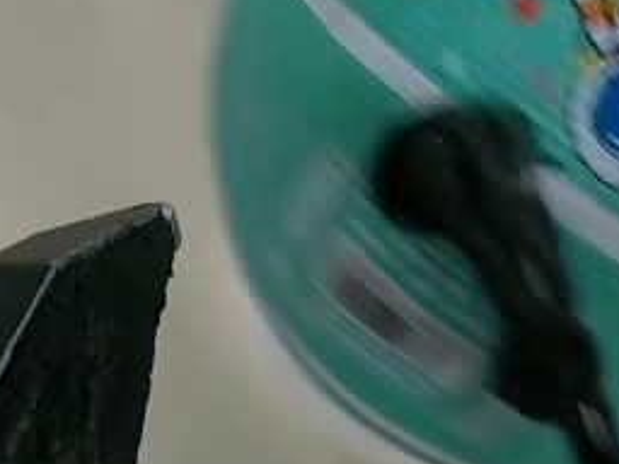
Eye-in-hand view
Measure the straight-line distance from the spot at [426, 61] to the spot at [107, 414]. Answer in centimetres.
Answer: ~8.0 cm
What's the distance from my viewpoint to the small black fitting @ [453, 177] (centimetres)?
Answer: About 12.3 cm from the camera.
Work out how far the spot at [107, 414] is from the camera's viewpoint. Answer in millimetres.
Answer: Looks like 84 mm.
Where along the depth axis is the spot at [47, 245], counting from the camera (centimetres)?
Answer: 8.3 cm from the camera.
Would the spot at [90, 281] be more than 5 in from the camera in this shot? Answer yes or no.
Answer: no
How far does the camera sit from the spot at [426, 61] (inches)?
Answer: That's 5.6 in.
